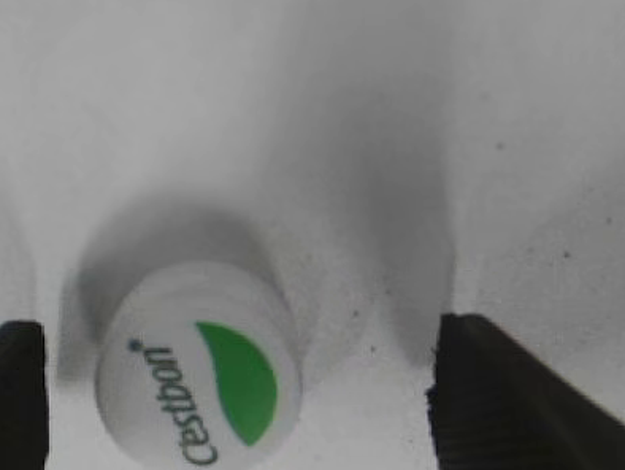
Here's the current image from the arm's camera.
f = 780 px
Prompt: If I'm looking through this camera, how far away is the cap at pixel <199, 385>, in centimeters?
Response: 10.9cm.

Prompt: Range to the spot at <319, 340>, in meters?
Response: 0.121m.

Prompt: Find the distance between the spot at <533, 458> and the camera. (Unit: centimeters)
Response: 8.8cm.

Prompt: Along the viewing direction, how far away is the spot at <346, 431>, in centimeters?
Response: 12.7cm.

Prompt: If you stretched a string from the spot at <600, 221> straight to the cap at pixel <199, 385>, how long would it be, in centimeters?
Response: 6.2cm.

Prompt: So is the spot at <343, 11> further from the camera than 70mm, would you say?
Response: Yes.

